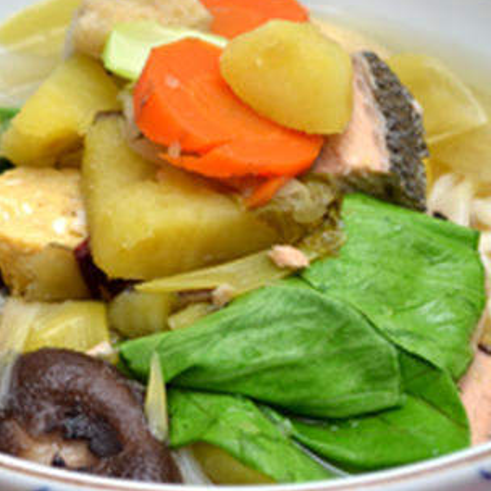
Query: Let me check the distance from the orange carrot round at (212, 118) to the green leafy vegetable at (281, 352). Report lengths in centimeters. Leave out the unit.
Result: 4.9
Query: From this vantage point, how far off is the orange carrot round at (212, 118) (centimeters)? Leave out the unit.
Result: 39.5
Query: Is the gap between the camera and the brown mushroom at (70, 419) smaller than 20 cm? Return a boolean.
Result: false
